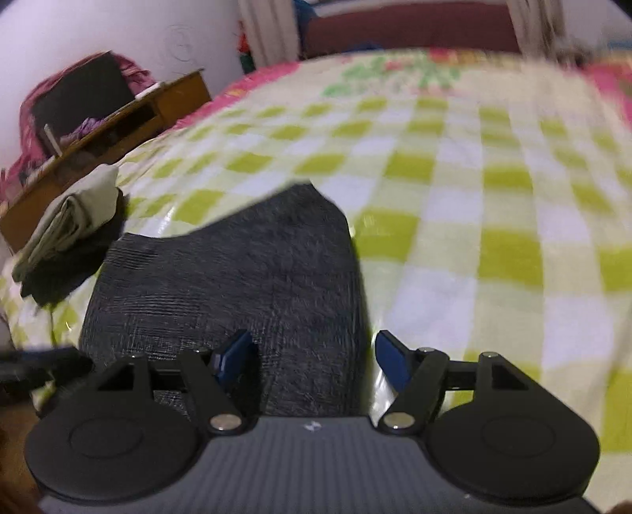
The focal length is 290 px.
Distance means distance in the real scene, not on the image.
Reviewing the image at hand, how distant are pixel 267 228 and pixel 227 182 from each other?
0.216 meters

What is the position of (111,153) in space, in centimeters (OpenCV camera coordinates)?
(-95.0, -54.0, 109.1)

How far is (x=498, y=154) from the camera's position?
28.1 cm

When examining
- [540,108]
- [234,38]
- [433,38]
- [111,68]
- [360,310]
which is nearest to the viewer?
[360,310]

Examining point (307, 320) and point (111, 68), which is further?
point (111, 68)

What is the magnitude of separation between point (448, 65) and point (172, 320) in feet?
2.929

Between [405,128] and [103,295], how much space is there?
40.6cm

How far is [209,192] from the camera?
351 mm

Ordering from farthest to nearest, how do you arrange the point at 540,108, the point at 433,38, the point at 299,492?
the point at 433,38 → the point at 540,108 → the point at 299,492

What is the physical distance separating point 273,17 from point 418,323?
8.271 ft

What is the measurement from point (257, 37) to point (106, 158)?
164.3 cm

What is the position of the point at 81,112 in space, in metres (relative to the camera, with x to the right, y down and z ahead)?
(-1.266, -0.854, 1.081)

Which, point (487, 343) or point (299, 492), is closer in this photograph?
point (299, 492)

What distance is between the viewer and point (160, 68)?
153.4cm

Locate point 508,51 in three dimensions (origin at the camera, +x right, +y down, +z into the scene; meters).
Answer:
(1.207, -1.319, 1.133)

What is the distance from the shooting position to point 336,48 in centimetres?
171.0

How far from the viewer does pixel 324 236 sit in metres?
0.172

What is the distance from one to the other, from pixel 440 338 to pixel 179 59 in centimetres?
241.2

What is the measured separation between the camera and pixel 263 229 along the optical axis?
0.181 metres

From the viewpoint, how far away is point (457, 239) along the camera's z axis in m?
0.213

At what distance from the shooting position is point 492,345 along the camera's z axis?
0.149 meters

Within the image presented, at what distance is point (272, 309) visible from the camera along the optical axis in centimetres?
14.8

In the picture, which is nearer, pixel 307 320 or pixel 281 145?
pixel 307 320
